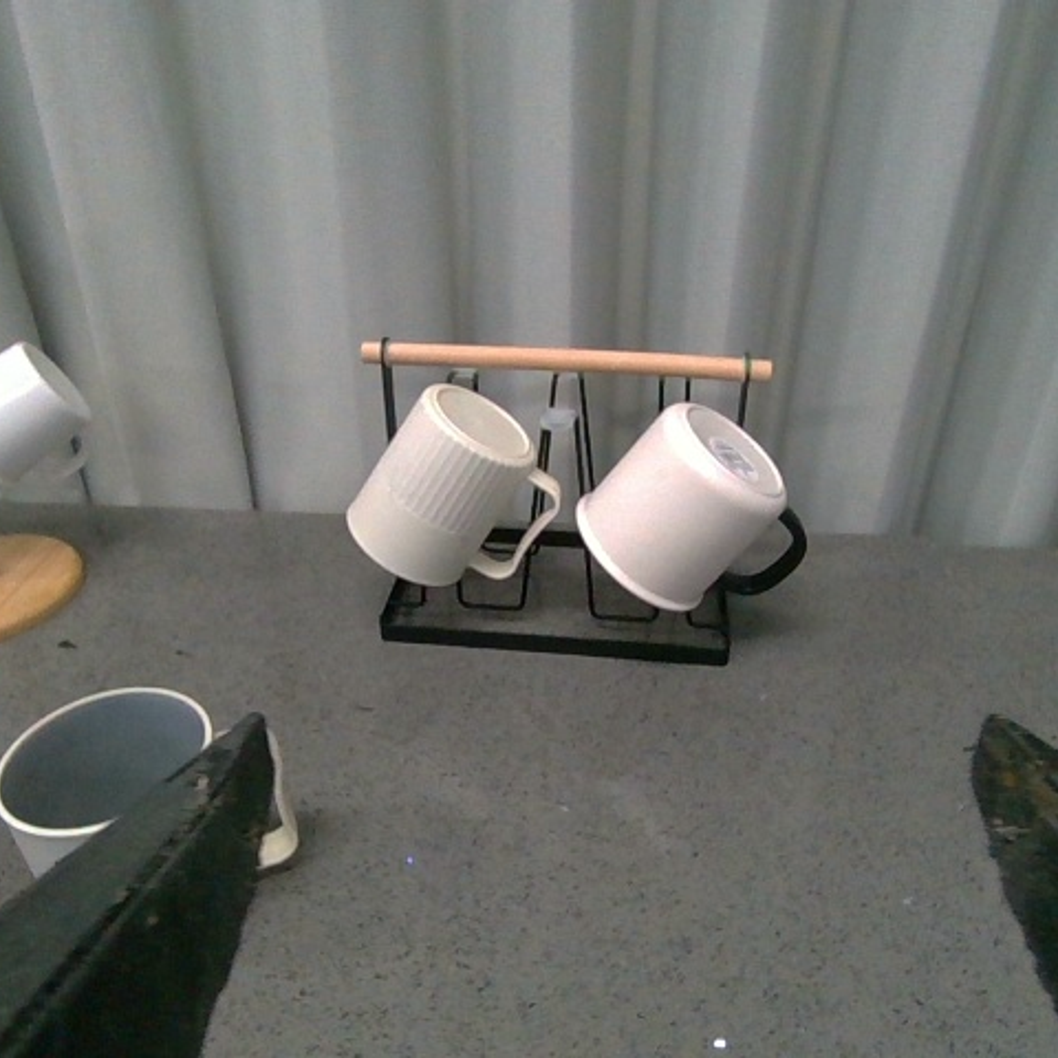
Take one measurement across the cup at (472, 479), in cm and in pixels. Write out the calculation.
True size ≈ 11.5 cm
Edge pixels: (407, 577), (513, 418)
Size in the image = √((513 − 407)² + (577 − 418)²) = 191 px
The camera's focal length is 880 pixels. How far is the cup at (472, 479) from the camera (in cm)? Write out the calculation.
Depth = focal length × true size ÷ size in the image = 880 × 11.5 ÷ 191 = 53.0 cm
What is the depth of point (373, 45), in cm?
53.7
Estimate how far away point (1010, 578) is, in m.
0.645
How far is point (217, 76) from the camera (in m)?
0.566
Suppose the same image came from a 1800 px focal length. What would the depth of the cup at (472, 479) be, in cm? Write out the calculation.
Depth = focal length × true size ÷ size in the image = 1800 × 11.5 ÷ 191 = 108.4 cm
